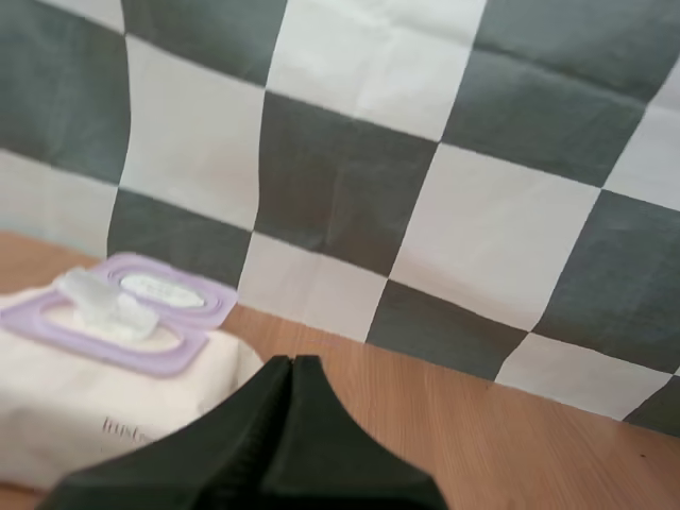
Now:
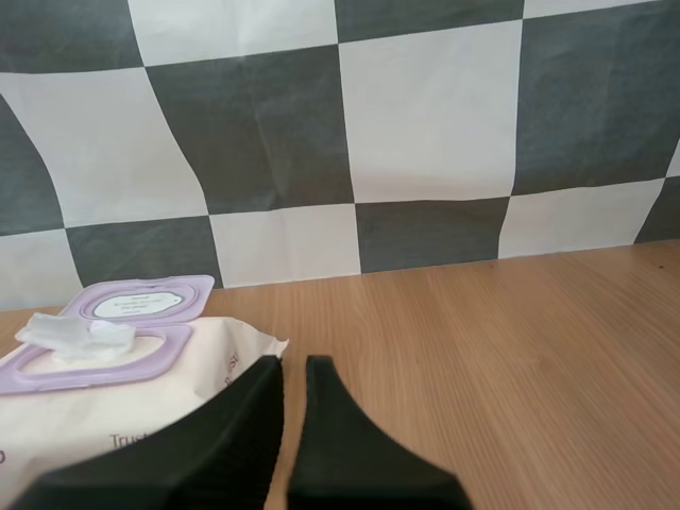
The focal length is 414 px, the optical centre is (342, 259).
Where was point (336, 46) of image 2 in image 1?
[436, 143]
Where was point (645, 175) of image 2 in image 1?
[656, 365]
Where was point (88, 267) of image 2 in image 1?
[121, 229]
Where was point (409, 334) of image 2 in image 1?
[393, 423]
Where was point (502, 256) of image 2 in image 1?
[498, 381]
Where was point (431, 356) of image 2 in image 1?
[408, 455]
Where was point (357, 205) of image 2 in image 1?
[389, 281]
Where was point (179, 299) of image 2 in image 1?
[201, 302]
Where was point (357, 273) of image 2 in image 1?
[361, 341]
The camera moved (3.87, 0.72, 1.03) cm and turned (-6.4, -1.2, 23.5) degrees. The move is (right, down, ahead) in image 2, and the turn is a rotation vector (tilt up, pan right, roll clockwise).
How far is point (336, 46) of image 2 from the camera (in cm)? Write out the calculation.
Match in image 1: (436, 143)
Lens distortion: small
Corrected for the turn = (436, 143) rotated by (6.4, 1.2, -23.5) degrees = (383, 60)
Parallax in x = 383 - 336 = 47 px
Pixels from centre = 383 - 342 = 41 px
Depth = (focal length × move right - pixels from centre × move ahead) / parallax = (414 × 3.87 - 41 × 1.03) / 47 = (1602.18 - 42.23) / 47 = 1559.95 / 47 = 33.2 cm
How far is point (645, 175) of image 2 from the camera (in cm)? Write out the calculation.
Match in image 1: (656, 365)
Lens distortion: small
Corrected for the turn = (656, 365) rotated by (6.4, 1.2, -23.5) degrees = (675, 183)
Parallax in x = 675 - 645 = 30 px
Pixels from centre = 675 - 342 = 333 px
Depth = (focal length × move right - pixels from centre × move ahead) / parallax = (414 × 3.87 - 333 × 1.03) / 30 = (1602.18 - 342.99) / 30 = 1259.19 / 30 = 42.0 cm
